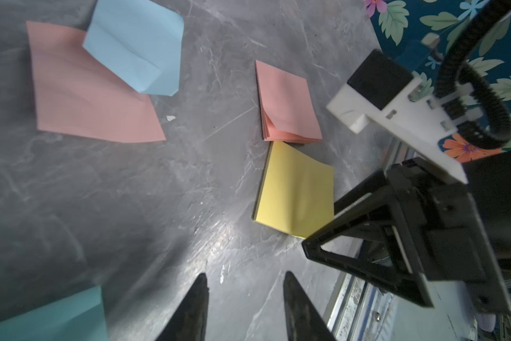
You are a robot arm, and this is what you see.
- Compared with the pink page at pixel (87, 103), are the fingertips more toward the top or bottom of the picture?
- bottom
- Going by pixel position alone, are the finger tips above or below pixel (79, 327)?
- above
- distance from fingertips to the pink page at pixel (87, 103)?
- approx. 128 mm
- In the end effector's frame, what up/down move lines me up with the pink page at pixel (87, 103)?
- up: 70 mm
